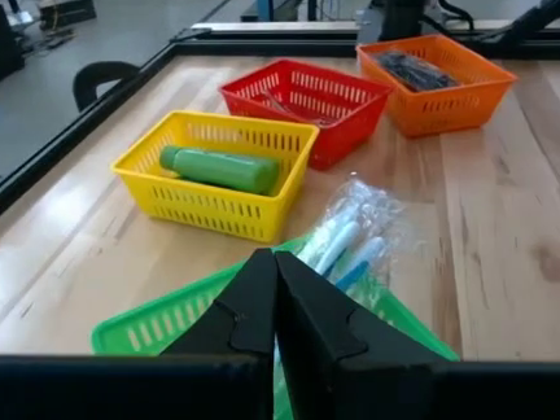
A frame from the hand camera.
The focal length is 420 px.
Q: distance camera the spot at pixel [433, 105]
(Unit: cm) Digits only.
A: 43.8
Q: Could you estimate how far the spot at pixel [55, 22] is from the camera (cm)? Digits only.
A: 348.4
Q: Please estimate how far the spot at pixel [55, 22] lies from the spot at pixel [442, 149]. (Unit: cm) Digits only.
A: 405.1
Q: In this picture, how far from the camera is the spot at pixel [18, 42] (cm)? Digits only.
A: 326.9
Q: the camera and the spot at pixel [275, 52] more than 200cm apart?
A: no
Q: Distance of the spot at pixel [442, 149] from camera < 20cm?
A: no
